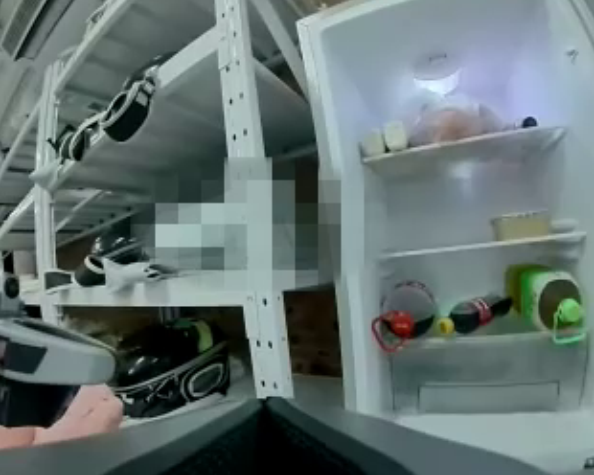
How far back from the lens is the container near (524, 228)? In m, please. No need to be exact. 0.46 m.
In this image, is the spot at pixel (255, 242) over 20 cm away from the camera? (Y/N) Y.
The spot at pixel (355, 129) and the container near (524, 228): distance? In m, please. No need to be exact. 0.38 m.
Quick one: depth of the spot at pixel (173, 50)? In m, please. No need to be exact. 0.92 m.
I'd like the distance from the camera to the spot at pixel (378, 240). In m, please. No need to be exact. 0.63 m.
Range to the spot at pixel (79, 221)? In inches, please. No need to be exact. 55 in.
